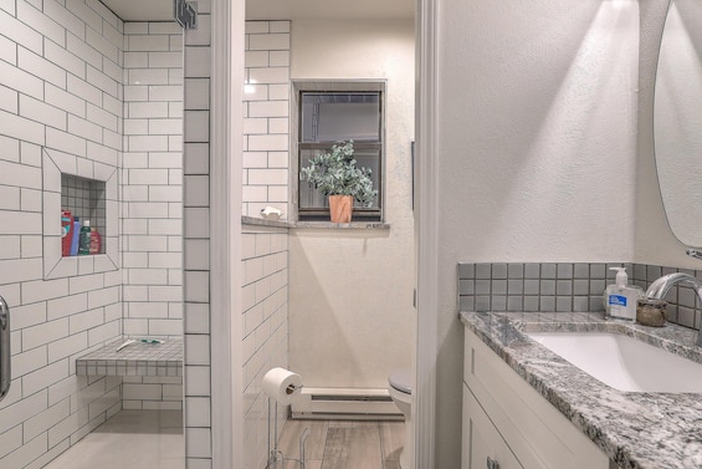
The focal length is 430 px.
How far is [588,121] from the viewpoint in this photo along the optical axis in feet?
4.78

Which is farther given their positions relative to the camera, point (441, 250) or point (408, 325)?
point (408, 325)

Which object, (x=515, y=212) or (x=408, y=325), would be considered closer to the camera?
(x=515, y=212)

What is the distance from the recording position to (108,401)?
53.6 inches

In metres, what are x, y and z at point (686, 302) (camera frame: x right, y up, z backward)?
(0.96, -0.20, -1.21)

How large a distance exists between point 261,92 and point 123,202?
5.55 feet

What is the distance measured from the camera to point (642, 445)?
1.69 ft

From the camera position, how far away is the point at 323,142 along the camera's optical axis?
299 cm

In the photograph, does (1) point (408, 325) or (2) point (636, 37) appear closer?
(2) point (636, 37)

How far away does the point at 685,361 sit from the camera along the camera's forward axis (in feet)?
3.15

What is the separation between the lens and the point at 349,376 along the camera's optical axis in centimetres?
282

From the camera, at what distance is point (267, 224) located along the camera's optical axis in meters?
2.11

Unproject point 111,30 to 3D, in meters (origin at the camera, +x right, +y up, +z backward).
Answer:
(-0.72, 0.61, -1.31)

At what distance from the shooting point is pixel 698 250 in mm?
1169

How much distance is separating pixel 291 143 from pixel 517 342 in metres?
2.17

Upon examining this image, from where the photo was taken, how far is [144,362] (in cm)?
146

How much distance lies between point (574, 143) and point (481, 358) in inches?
31.6

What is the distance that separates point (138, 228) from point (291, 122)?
1.66 m

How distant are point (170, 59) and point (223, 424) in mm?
1248

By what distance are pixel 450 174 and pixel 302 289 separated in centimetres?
160

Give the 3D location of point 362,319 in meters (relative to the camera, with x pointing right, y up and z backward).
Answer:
(0.08, -0.56, -2.82)
